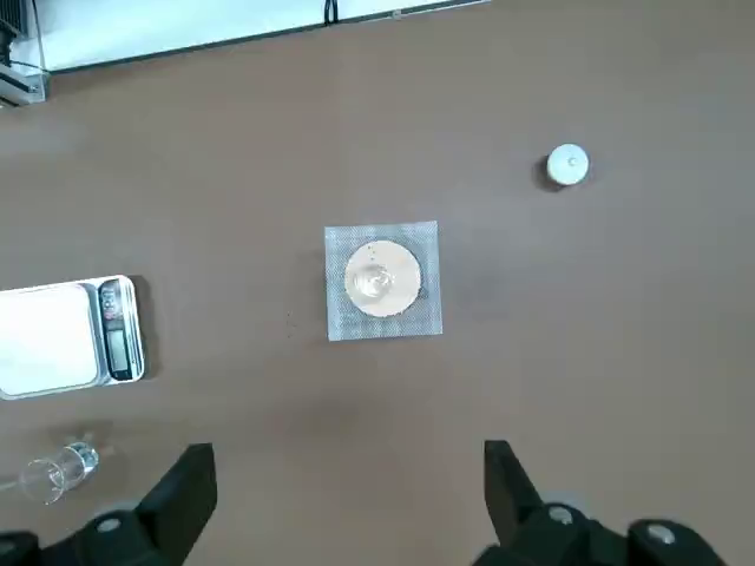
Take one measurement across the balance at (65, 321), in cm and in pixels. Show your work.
Real span ≈ 14.5 cm
Edge pixels: (60, 283), (75, 390)
Apparent span = √((75 − 60)² + (390 − 283)²) = 108 px
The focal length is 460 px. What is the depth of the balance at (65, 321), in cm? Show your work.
Depth = focal length × real span / apparent span = 460 × 14.5 / 108 = 61.8 cm
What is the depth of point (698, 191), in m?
0.608
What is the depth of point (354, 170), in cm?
63.0
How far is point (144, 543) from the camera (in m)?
0.089
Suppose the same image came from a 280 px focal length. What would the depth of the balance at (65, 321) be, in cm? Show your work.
Depth = focal length × real span / apparent span = 280 × 14.5 / 108 = 37.6 cm
